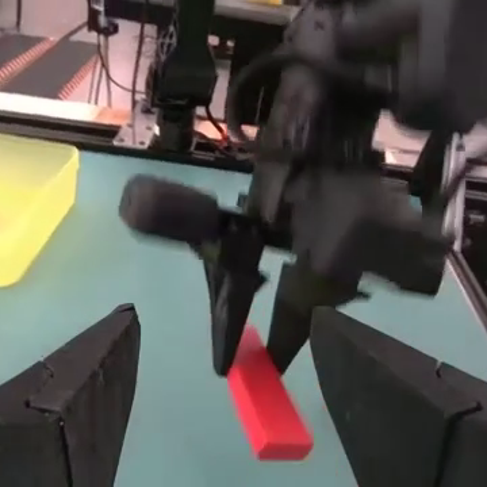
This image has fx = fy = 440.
The approach-axis offset between the TCP and the red block at (275, 428) is 0.084 m.
The planar move that aligns the end effector with the red block at (275, 428) is 0.035 m to the right and 0.110 m down.
